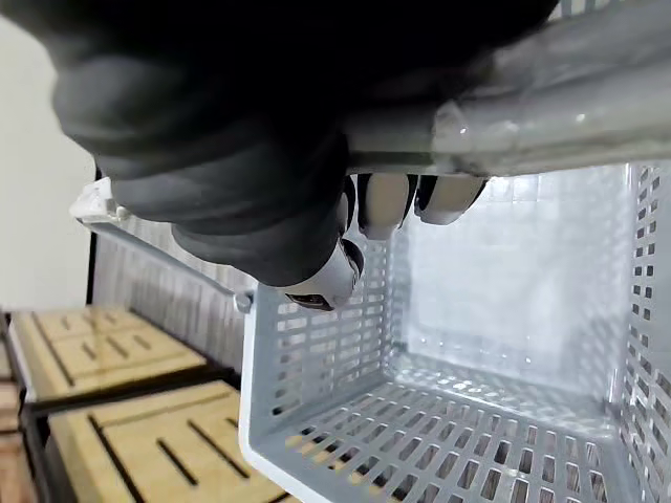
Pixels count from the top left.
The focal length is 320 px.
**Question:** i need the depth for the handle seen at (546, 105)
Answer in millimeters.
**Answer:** It's about 51mm away.

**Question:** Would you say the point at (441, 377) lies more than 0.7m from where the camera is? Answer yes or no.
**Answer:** no

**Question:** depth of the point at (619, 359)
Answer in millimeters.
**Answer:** The depth is 258mm.

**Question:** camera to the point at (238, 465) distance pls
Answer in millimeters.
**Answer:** I'd estimate 733mm.

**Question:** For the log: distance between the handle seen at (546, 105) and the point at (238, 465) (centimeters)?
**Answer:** Roughly 87.6cm in a straight line.

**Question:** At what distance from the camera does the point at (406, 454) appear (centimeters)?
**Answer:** About 27.6cm from the camera.

